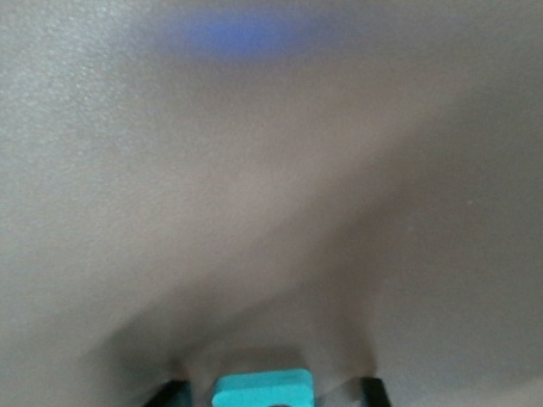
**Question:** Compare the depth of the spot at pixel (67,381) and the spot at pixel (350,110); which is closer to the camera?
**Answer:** The spot at pixel (350,110)

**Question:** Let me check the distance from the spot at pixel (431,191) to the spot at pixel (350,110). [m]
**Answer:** 0.033 meters

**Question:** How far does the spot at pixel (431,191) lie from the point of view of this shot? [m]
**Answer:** 0.128 meters

